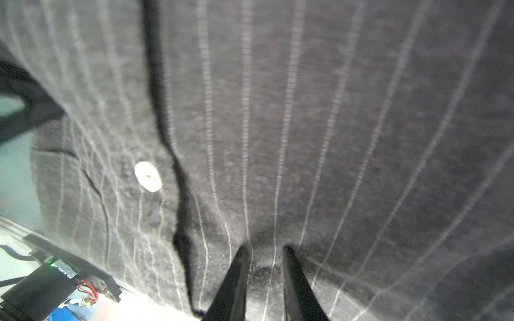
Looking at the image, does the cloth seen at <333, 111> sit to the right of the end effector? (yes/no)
yes
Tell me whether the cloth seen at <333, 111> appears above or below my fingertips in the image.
above
